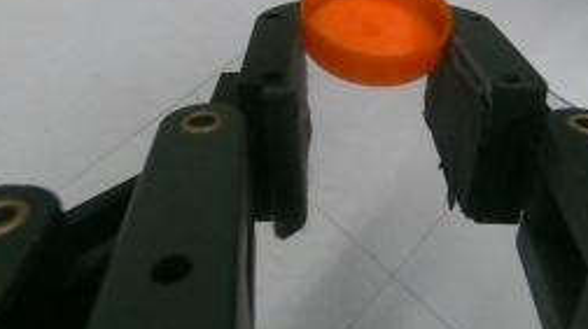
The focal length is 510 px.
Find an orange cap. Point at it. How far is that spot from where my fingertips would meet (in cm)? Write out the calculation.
Where the fingertips would meet: at (356, 74), depth: about 10.8 cm
Orange cap: at (376, 26), depth: about 10.8 cm
Ahead = object depth - fingertip depth = 10.8 - 10.8 = 0.0 cm
Right of the fingertips: about 0.4 cm
Down from the fingertips: about -1.0 cm
Total distance = sqrt(ahead^2 + right^2 + down^2) = sqrt(0.0^2 + 0.4^2 + (-1.0)^2) = 1.1 cm
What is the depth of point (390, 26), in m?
0.11
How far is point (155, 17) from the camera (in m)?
0.20
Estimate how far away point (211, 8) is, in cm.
20.3
